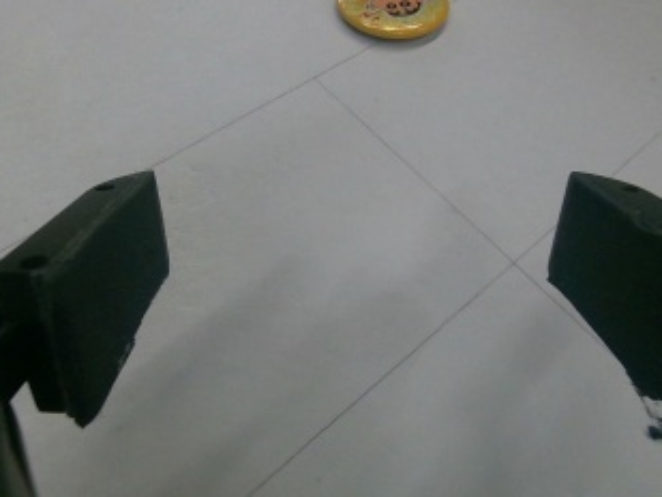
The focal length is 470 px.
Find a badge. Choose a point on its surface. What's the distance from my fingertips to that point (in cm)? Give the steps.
Where the fingertips would meet: pixel (350, 220), depth ≈ 10.8 cm
Badge: pixel (393, 7), depth ≈ 17.6 cm
Ahead = object depth − fingertip depth = 17.6 − 10.8 = 6.8 cm
Right of the fingertips ≈ 1.9 cm
Down from the fingertips ≈ -8.4 cm
Distance = √(ahead² + right² + down²) = √(6.8² + 1.9² + (-8.4)²) = 11.0 cm
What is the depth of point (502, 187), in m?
0.146
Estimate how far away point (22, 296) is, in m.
0.063
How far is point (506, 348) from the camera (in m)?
0.122
